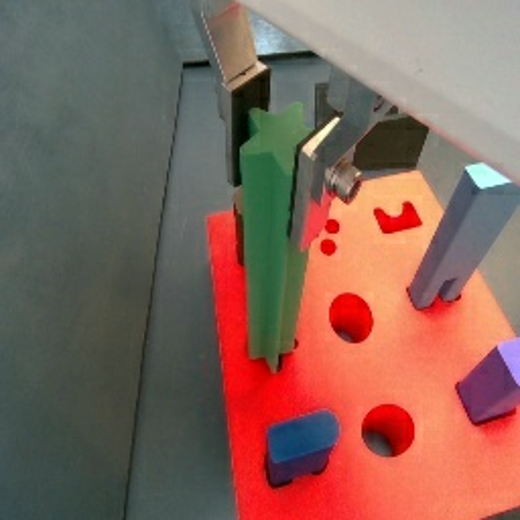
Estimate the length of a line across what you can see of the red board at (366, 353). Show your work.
Actual size: about 21.6 cm
Edges: (224, 368), (500, 340)
Size in the image = sqrt((500 - 224)^2 + (368 - 340)^2) = 277 px
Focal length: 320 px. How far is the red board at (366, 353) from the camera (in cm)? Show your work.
Depth = focal length * actual size / size in the image = 320 * 21.6 / 277 = 25.0 cm
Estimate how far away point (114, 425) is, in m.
0.26
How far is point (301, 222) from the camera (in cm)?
14.0
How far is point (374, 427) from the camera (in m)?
0.25
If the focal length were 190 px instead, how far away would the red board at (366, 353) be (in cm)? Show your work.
Depth = focal length * actual size / size in the image = 190 * 21.6 / 277 = 14.8 cm
